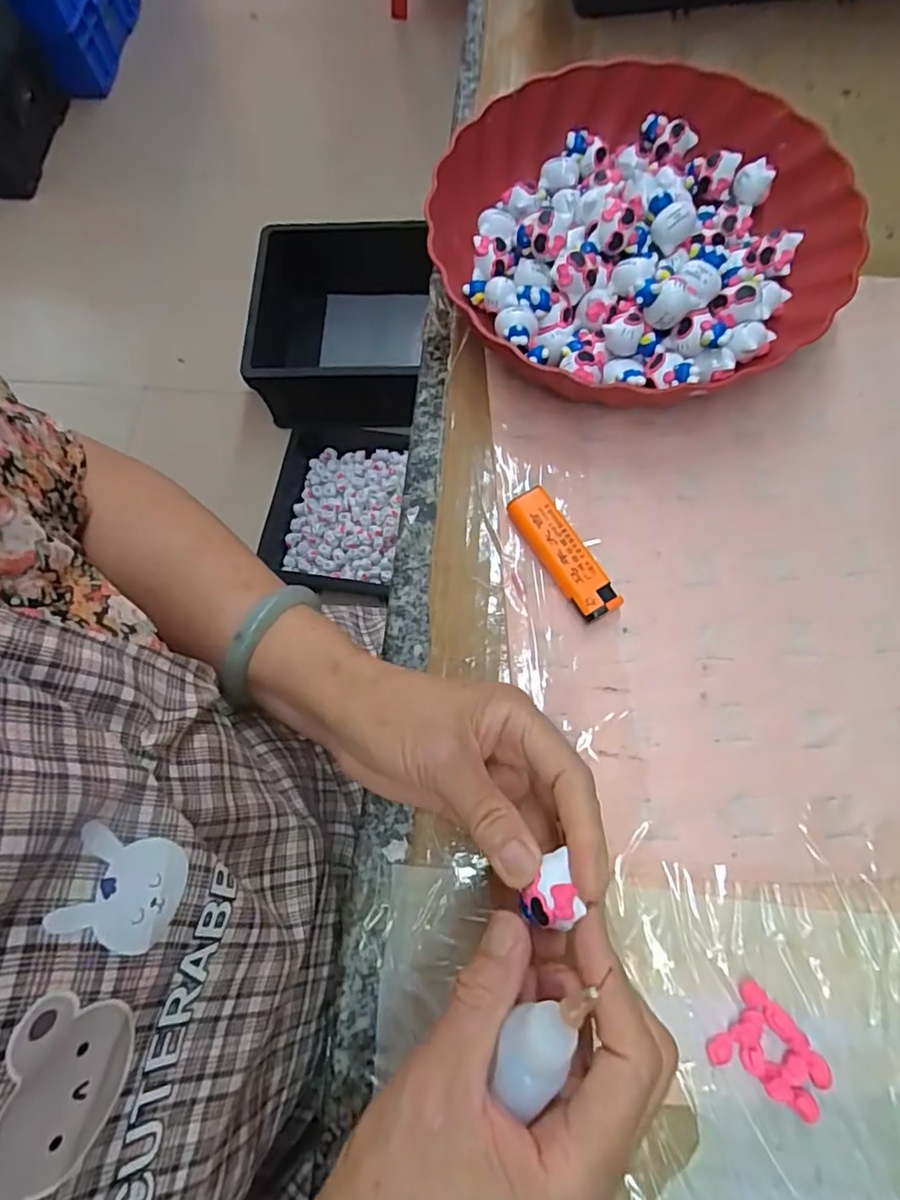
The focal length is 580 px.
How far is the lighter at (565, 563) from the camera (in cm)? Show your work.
Endpoints: (519, 495), (605, 613)
True size ≈ 8.0 cm
Apparent size = √((605 − 519)² + (613 − 495)²) = 146 px
Distance from the camera = focal length × true size ÷ apparent size = 580 × 8.0 ÷ 146 = 31.8 cm
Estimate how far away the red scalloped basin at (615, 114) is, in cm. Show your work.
Endpoints: (428, 231), (867, 231)
True size ≈ 27.2 cm
Apparent size = 867 − 428 = 439 px
Distance from the camera = focal length × true size ÷ apparent size = 580 × 27.2 ÷ 439 = 35.9 cm
